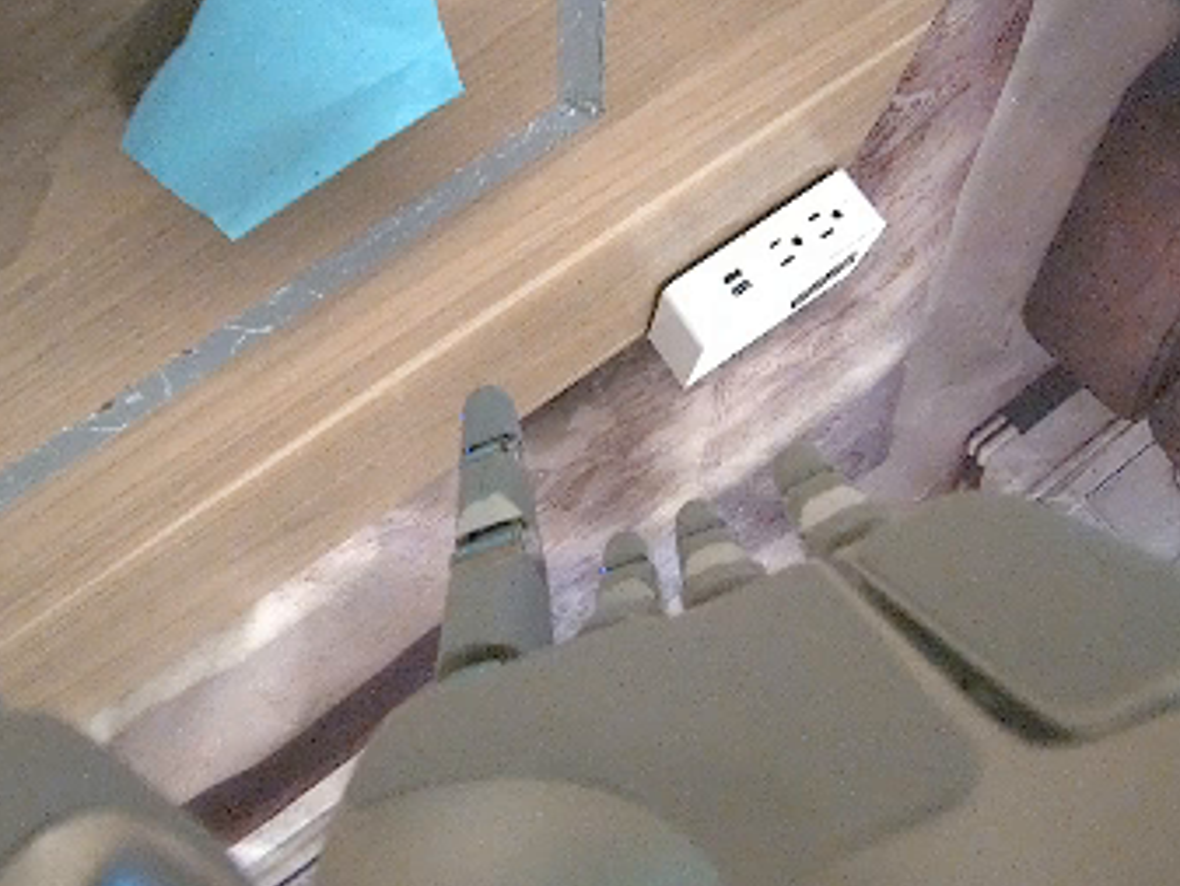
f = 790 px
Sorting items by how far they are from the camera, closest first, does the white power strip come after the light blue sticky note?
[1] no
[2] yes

[2]

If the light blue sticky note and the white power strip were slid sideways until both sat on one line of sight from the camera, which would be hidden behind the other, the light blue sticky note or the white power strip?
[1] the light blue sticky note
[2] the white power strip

[2]

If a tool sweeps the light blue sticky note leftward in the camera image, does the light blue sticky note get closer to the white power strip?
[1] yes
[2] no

[2]

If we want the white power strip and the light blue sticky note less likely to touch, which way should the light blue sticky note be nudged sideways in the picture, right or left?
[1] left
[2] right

[1]

